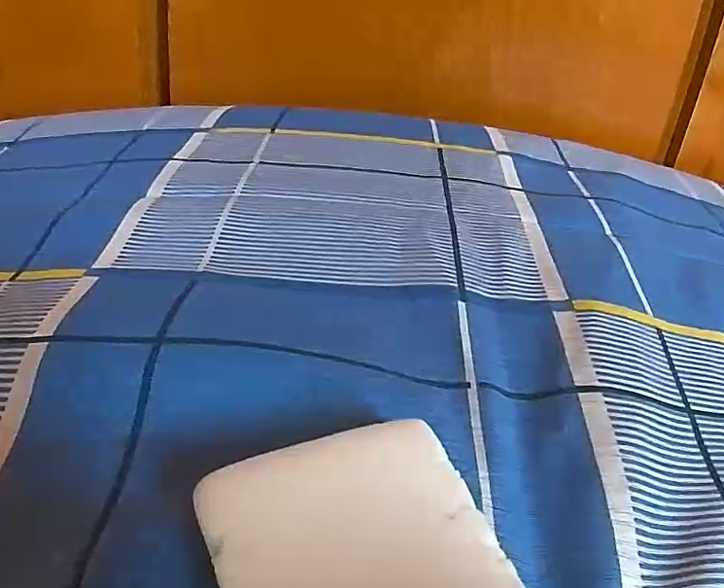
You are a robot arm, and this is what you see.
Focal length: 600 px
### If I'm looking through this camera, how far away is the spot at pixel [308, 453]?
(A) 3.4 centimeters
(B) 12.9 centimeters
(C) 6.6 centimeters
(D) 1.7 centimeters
B

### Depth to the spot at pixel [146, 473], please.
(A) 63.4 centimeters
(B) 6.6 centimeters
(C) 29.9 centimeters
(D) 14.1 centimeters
D

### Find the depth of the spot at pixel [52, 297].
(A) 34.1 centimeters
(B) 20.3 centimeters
B

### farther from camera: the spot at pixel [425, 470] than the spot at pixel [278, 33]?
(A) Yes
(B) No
B

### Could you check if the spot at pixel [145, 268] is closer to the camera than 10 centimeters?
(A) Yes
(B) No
B

